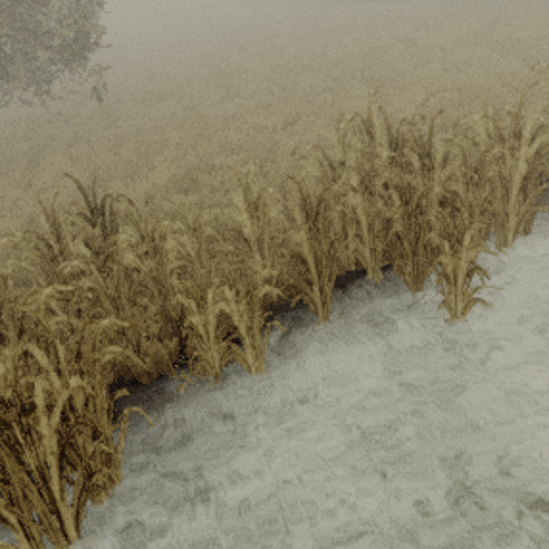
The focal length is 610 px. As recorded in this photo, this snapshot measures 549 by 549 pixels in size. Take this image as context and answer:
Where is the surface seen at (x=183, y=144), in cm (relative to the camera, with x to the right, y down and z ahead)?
(-211, -304, 1389)

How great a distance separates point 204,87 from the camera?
67.5 feet

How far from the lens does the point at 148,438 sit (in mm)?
5777

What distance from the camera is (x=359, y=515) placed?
4865 millimetres

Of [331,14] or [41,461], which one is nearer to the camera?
[41,461]

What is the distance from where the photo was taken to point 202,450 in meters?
5.61

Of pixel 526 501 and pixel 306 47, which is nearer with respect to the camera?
pixel 526 501

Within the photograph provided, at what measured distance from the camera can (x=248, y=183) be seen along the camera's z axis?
22.6ft

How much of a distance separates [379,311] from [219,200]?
3900 mm

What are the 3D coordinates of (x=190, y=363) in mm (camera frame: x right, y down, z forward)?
(-860, 878, 6386)

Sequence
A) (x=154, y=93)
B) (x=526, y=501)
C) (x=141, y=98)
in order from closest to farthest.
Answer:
1. (x=526, y=501)
2. (x=141, y=98)
3. (x=154, y=93)

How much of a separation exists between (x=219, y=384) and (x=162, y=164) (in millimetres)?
6427

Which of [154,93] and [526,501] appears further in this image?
[154,93]

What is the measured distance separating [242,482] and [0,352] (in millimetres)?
3027

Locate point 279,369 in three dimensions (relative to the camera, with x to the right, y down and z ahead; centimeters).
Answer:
(4, 93, 636)

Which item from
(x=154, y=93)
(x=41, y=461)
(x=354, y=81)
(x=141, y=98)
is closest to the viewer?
(x=41, y=461)

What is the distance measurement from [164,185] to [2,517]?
718 centimetres

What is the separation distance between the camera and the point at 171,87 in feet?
65.5

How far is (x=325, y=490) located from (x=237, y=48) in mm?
24788

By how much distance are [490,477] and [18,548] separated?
3.53 metres

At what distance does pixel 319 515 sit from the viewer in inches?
193

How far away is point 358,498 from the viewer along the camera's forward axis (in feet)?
16.4

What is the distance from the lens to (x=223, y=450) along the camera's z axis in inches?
218
